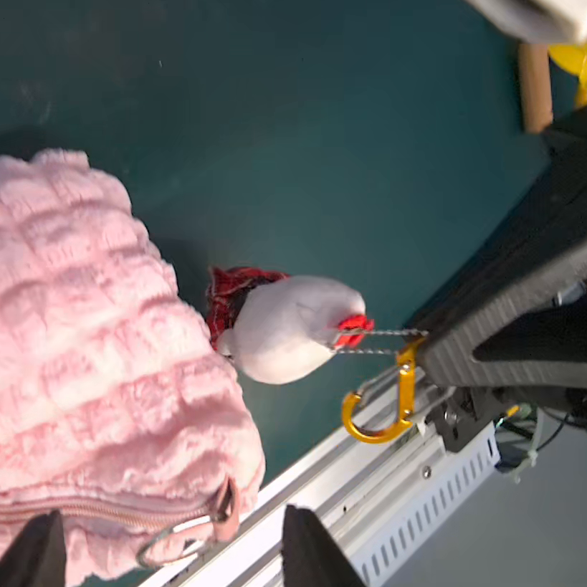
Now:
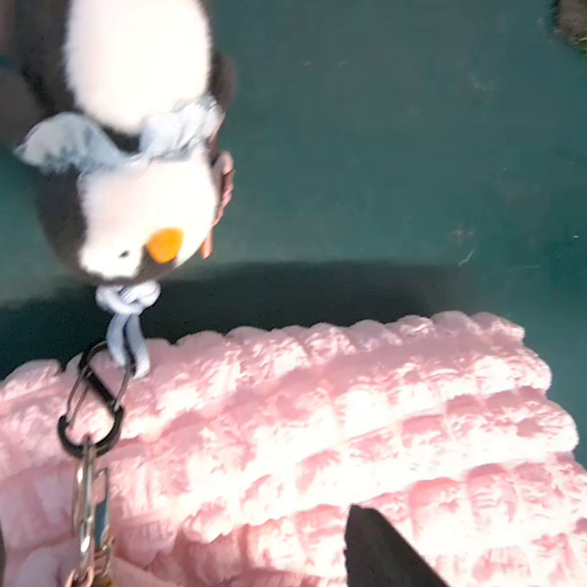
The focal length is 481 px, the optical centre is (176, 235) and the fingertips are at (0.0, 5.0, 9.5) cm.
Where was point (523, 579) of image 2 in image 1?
[98, 380]
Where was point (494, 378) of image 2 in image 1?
[27, 202]
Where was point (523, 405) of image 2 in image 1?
[60, 215]
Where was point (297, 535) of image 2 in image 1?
out of view
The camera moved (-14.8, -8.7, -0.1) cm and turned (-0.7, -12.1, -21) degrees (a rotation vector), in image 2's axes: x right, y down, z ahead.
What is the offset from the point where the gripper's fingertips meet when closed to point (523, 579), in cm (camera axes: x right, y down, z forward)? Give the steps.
Match in image 1: (98, 380)
Lens distortion: small
Corrected for the turn = (98, 380) rotated by (0.7, 12.1, 21) degrees = (154, 352)
Parallax in x = 154 - 523 = -369 px
Pixels from centre = 154 - 176 = -22 px
Depth = (focal length * move right - pixels from centre * move ahead) / parallax = (481 * (-14.8) - (-22) * (-0.1)) / (-369) = (-7118.8 - 2.2) / (-369) = -7121 / (-369) = 19.3 cm
Right of the camera ≈ 14.0 cm
Down from the camera ≈ 12.9 cm
Offset = (right, down, depth) - fingertips = (14.0, 12.9, 19.3) - (0.0, 5.0, 9.5) = (14.0, 7.9, 9.8) cm
Between the fingers? no
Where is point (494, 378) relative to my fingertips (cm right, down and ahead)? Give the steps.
Match in image 1: (27, 202)
Lens distortion: small
Corrected for the turn = (27, 202) rotated by (0.7, 12.1, 21) degrees = (152, 166)
Parallax in x = 152 - 494 = -342 px
Pixels from centre = 152 - 176 = -24 px
Depth = (focal length * move right - pixels from centre * move ahead) / parallax = (481 * (-14.8) - (-24) * (-0.1)) / (-342) = (-7118.8 - 2.4) / (-342) = -7121.2 / (-342) = 20.8 cm
Right of the camera ≈ 13.8 cm
Down from the camera ≈ 5.7 cm
Offset = (right, down, depth) - fingertips = (13.8, 5.7, 20.8) - (0.0, 5.0, 9.5) = (13.8, 0.7, 11.3) cm
Between the fingers? no
